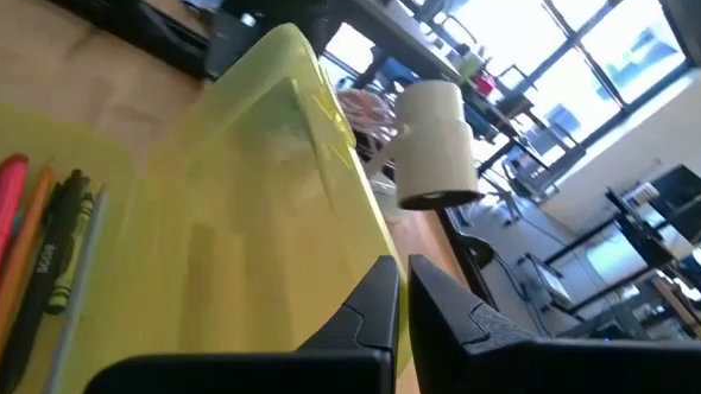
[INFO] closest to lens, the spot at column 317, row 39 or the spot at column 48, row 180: the spot at column 48, row 180
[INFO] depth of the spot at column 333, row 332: 2.5 inches
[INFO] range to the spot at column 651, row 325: 105.4 inches
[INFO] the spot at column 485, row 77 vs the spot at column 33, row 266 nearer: the spot at column 33, row 266
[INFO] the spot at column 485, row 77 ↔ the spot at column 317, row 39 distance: 94.2 inches
